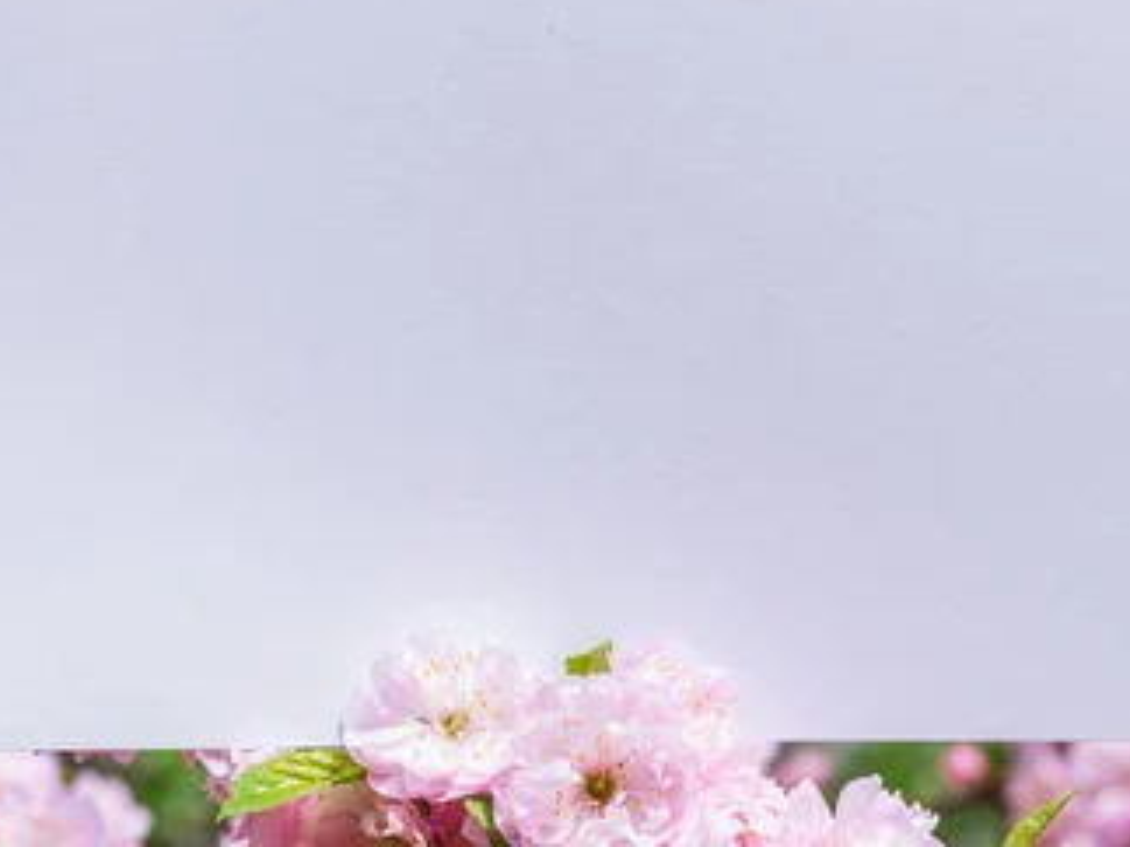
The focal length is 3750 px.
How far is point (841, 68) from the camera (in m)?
0.51
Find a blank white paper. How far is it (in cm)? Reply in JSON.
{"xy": [592, 180], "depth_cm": 51.0}
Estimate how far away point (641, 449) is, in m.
0.51
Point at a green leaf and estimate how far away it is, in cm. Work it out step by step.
Location: (288, 778)
Edge pixels: (222, 806), (355, 761)
Span in pixels = sqrt((355 - 222)^2 + (806 - 761)^2) = 140 px
Actual span: about 1.9 cm
Depth = focal length * actual span / span in pixels = 3750 * 1.9 / 140 = 50.9 cm
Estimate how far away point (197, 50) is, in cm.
50.8
